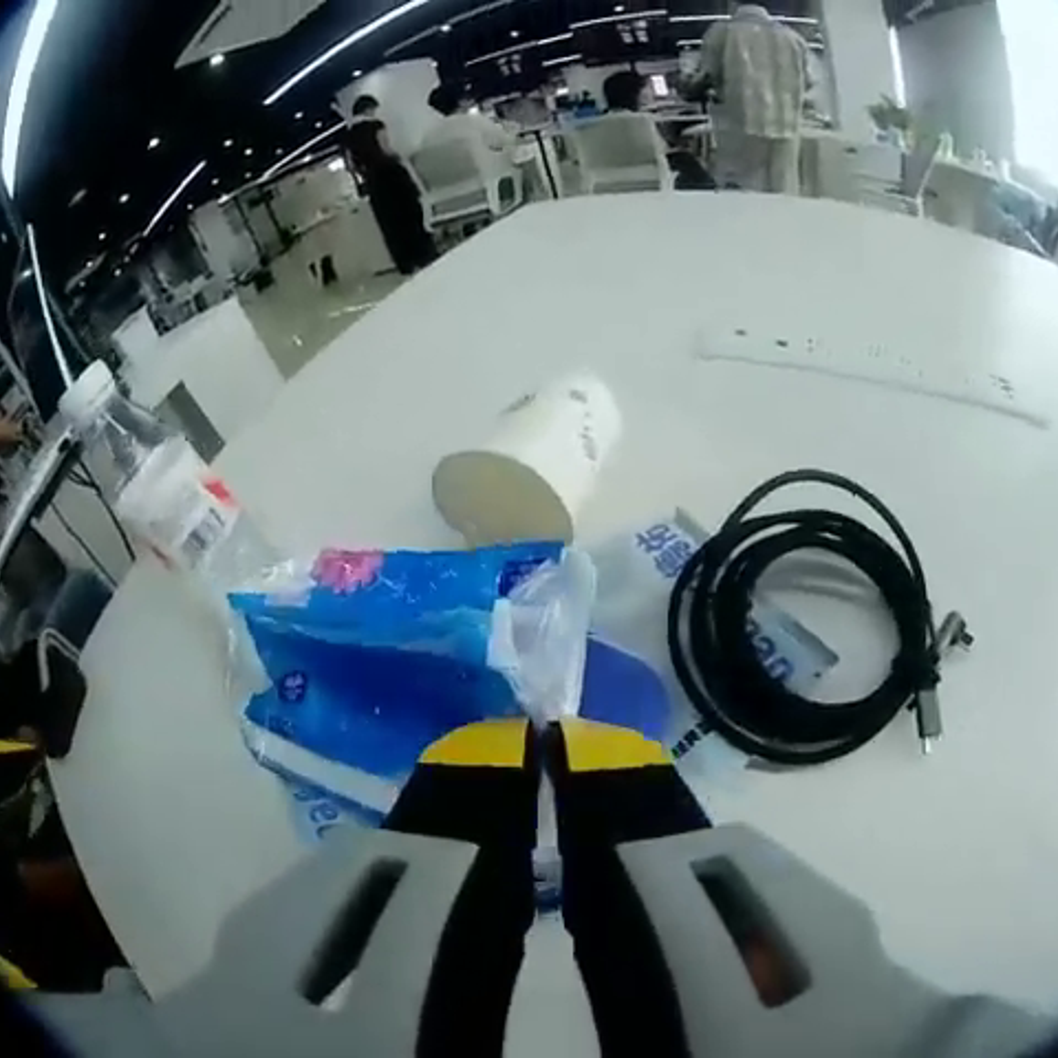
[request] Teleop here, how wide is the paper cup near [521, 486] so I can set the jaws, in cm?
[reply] 5.1 centimeters
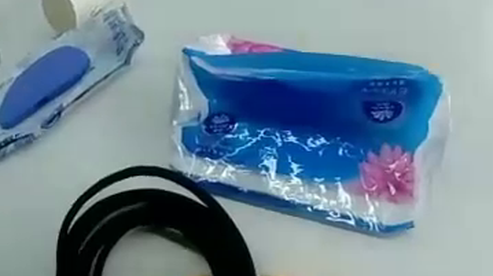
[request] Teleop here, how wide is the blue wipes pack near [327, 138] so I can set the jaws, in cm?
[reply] 7.6 centimeters
